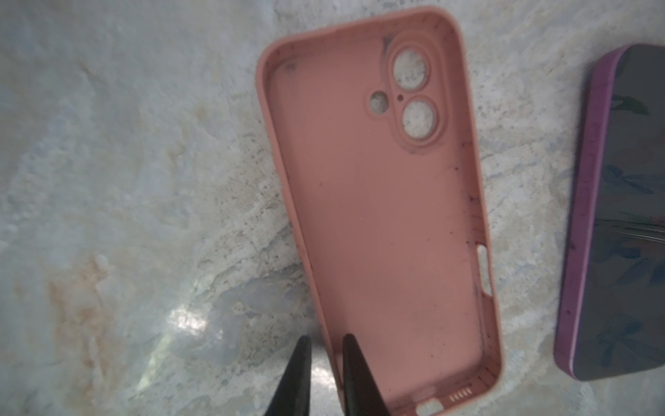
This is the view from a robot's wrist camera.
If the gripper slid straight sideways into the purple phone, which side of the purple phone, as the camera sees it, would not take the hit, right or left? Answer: Right.
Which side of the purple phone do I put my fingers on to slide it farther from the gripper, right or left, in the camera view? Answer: Left.
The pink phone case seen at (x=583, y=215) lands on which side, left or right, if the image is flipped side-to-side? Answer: Left.
